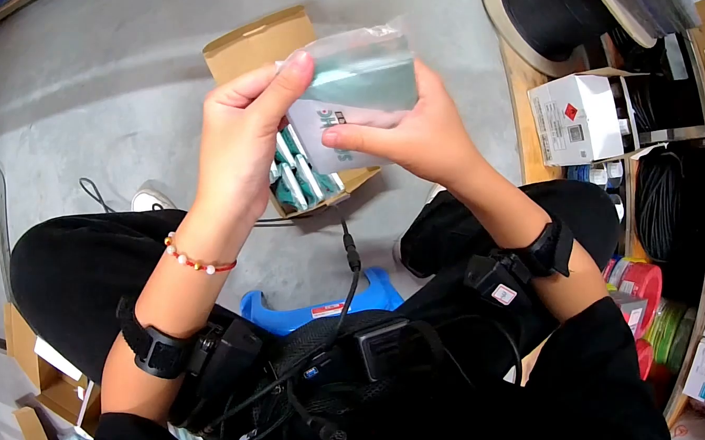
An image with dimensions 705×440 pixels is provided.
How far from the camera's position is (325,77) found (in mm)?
173

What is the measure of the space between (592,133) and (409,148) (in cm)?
60.5

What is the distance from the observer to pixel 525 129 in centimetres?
69.7

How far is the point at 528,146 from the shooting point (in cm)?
70.2

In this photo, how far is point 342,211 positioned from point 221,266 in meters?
0.444

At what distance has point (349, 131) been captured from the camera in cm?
19.9

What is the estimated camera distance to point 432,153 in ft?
0.634

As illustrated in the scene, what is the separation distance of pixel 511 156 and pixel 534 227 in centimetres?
57.9

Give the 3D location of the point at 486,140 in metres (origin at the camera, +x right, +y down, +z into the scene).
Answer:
(0.316, -0.183, 0.691)

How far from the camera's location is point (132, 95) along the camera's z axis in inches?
20.54

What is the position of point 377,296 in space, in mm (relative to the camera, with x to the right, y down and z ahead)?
(43, 127, 527)

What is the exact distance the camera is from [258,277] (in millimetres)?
607

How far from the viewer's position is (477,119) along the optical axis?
68.0 cm

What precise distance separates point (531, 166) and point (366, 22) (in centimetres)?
51.8

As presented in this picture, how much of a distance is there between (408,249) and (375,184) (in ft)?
0.485

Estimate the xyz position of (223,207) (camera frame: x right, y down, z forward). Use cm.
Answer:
(-7.1, -0.7, 16.7)

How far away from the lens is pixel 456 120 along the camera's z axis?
0.652ft

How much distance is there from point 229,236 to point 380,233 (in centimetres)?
49.2
